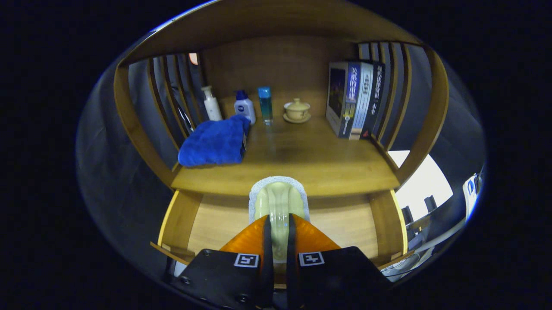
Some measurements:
Q1. How far is point (283,101) away from the open drawer at (215,224) (cm)?
A1. I'd say 52.9 centimeters.

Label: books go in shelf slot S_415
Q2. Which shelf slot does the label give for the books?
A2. The label says the books go in shelf slot S_415.

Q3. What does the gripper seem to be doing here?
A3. It seems to be working at the drawer beneath the shelf, perhaps handling a pale item there.

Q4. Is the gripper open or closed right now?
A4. Closed, or nearly so

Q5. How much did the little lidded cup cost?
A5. Can't tell from the photo

